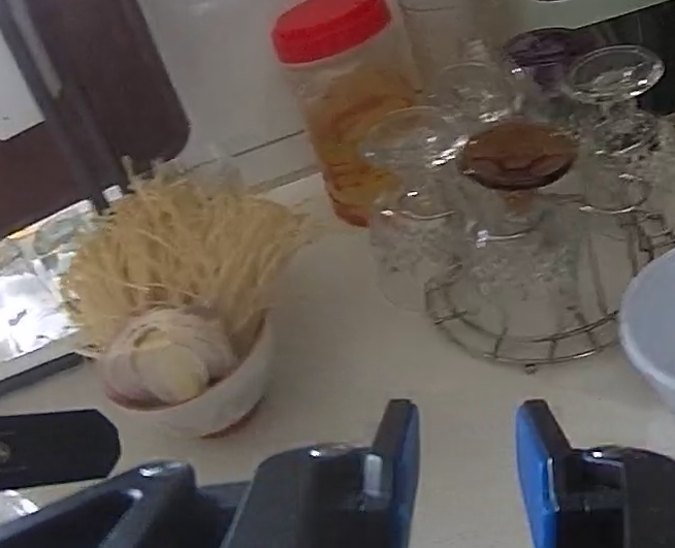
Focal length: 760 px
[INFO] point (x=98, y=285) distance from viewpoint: 47.3 centimeters
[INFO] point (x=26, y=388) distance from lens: 60.0 centimeters
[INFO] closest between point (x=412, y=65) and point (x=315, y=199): point (x=412, y=65)
